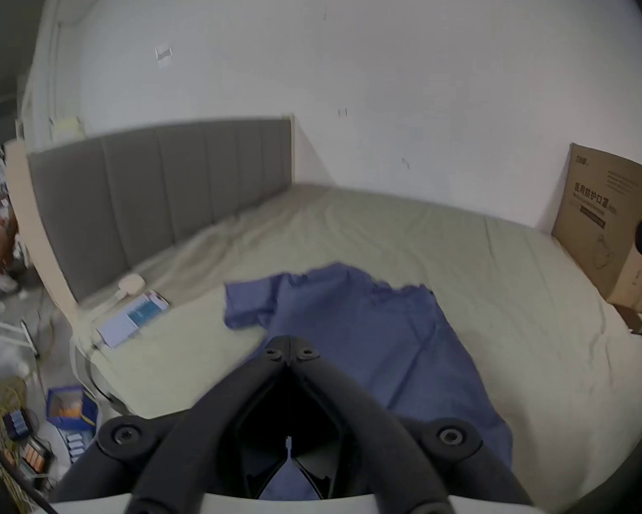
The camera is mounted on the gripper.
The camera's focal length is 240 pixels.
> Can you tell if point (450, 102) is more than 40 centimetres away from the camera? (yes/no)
Yes
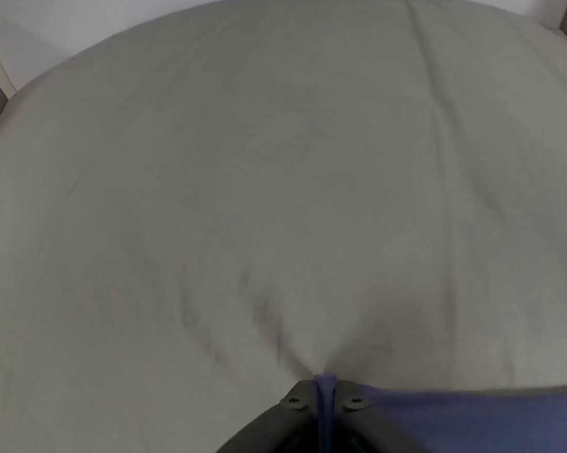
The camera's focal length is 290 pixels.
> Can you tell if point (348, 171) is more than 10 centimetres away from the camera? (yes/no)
Yes
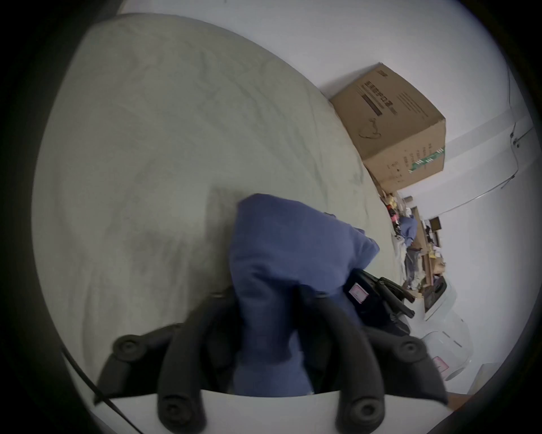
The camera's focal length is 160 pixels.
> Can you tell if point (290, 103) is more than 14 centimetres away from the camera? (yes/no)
Yes
